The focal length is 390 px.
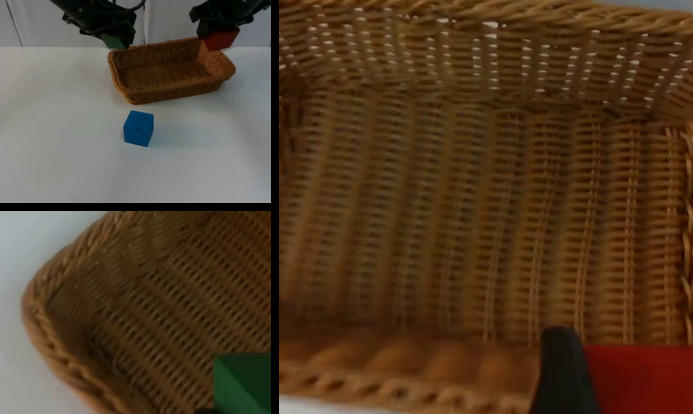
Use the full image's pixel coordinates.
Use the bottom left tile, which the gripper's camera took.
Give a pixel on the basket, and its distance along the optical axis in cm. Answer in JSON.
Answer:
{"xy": [71, 360], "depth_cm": 20.9}

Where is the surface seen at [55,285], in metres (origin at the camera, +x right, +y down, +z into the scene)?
(-0.046, -0.016, 0.227)

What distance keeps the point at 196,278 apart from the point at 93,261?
0.307ft

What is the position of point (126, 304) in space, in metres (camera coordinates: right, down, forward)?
(-0.007, -0.006, 0.284)

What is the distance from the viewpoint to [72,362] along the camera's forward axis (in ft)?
0.685

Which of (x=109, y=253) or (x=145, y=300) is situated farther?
(x=145, y=300)

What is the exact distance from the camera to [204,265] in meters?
0.308

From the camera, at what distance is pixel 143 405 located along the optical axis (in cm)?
25.4

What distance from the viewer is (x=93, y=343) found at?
10.62 inches

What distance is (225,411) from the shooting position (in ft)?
0.347

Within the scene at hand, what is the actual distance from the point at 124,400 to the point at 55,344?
4.9cm

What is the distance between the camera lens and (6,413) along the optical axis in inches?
10.13

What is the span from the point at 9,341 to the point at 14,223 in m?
0.095

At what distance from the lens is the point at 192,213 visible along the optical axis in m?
0.305

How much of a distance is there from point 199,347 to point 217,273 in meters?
0.064

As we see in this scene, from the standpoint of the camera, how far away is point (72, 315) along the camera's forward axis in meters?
0.251

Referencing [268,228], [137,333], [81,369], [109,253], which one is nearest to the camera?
[81,369]

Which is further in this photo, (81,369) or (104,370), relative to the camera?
(104,370)
